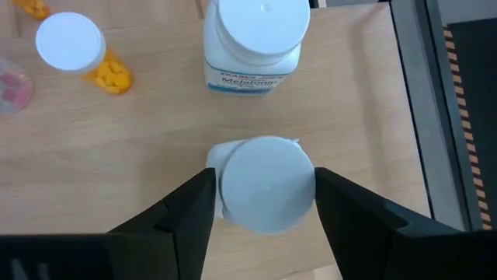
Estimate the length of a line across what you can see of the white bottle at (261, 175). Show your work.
Actual size: about 3.8 cm
Endpoints: (255, 138), (272, 233)
Size in the image = sqrt((272 - 255)^2 + (233 - 138)^2) = 97 px
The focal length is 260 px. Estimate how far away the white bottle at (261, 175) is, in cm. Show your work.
Distance = focal length * actual size / size in the image = 260 * 3.8 / 97 = 10.2 cm
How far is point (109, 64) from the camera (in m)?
0.15
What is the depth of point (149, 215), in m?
0.07
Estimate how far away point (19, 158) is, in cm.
16.0
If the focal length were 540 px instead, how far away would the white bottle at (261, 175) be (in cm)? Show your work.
Distance = focal length * actual size / size in the image = 540 * 3.8 / 97 = 21.2 cm
